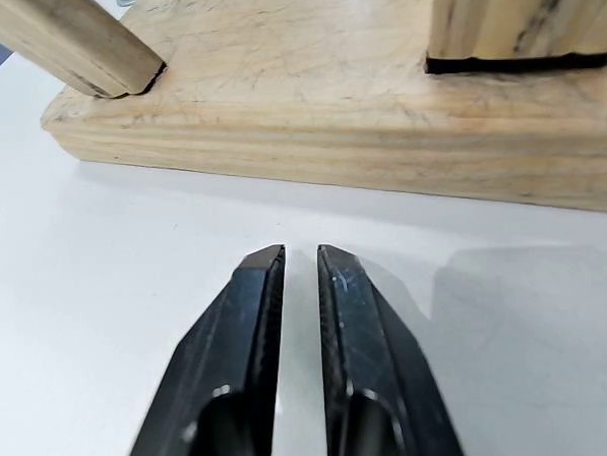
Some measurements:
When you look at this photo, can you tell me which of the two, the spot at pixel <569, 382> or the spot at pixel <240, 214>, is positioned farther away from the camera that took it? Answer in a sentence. I'd go with the spot at pixel <240, 214>.
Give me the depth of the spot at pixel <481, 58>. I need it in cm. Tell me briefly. About 8 centimeters from the camera.
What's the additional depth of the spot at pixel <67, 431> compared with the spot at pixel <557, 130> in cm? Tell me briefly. 4 centimeters behind.
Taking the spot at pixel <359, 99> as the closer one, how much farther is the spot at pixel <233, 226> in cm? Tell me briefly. Estimated 4 centimeters.
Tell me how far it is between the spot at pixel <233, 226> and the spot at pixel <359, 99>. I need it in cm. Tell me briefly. About 7 centimeters, straight-line.
